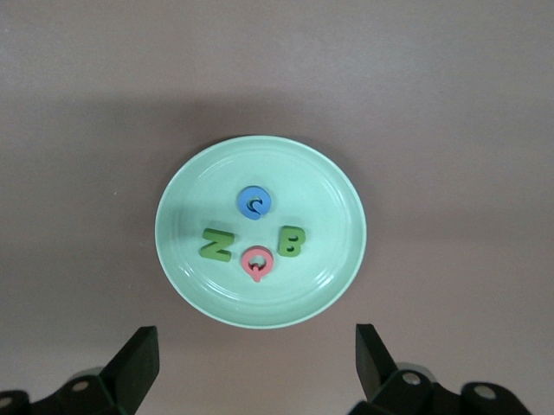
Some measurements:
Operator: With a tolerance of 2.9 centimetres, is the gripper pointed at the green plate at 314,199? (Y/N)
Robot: N
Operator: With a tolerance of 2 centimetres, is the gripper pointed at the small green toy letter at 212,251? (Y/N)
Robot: N
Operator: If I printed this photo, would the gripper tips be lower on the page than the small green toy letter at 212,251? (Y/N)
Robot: Y
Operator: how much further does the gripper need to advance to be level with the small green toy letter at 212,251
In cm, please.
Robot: 17.0 centimetres
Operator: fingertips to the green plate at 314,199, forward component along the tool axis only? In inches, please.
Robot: 6.5 inches
